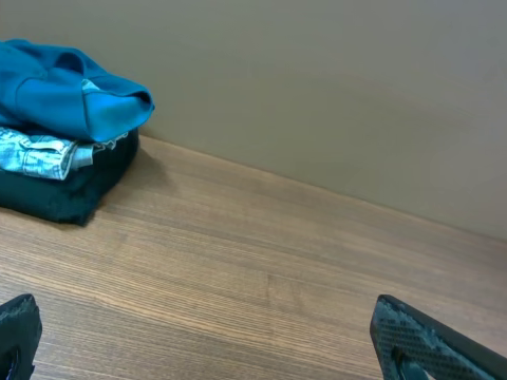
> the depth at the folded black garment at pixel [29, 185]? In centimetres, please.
36.2
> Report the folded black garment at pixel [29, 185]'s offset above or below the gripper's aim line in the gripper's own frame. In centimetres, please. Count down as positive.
8.2
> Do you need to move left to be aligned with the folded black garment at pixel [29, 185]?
yes
